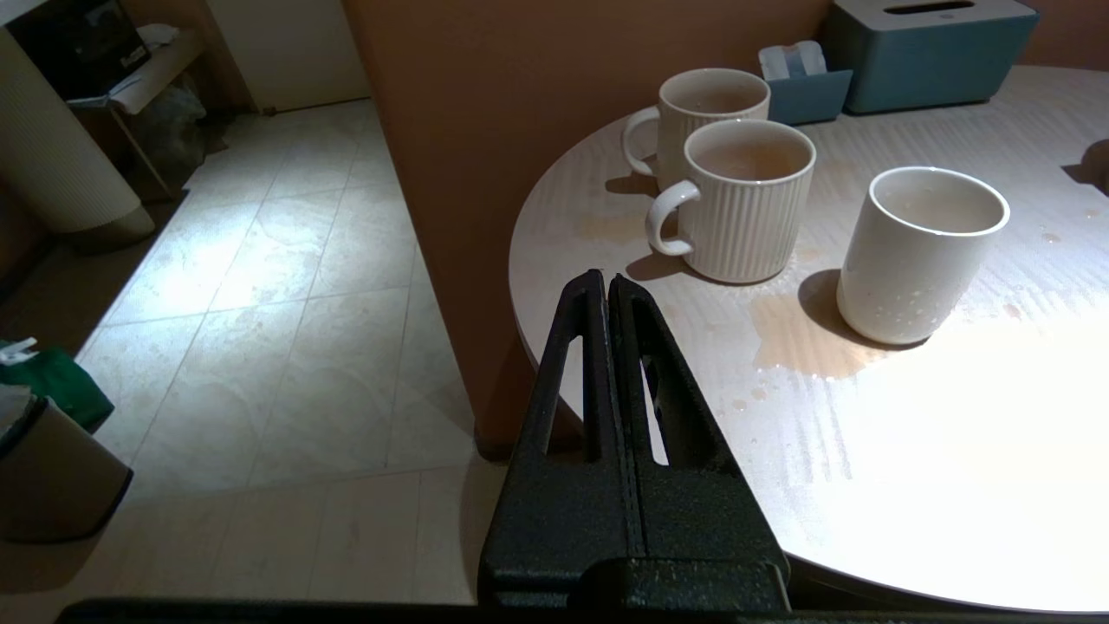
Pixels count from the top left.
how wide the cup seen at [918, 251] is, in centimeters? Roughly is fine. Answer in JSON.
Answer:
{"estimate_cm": 8}
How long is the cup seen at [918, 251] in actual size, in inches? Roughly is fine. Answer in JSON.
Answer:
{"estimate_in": 5}
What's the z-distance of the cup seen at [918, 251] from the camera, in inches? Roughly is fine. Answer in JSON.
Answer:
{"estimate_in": 13}
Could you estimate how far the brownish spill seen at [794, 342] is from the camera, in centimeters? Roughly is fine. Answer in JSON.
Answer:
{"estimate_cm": 40}
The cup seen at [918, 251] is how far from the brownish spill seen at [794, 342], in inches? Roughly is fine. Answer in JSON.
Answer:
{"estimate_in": 4}
